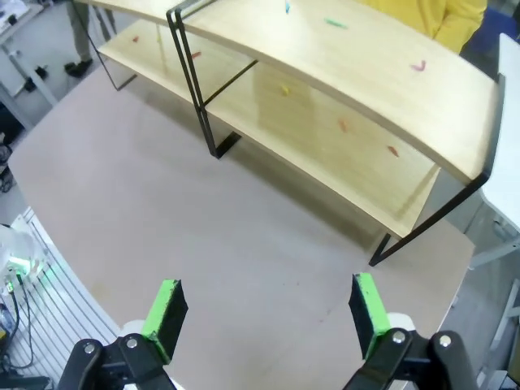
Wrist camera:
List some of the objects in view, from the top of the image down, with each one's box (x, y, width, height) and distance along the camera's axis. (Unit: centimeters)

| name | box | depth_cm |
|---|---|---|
| green small object | [349, 273, 42, 86] | 9.8 |
| green small object | [141, 280, 47, 85] | 10.5 |

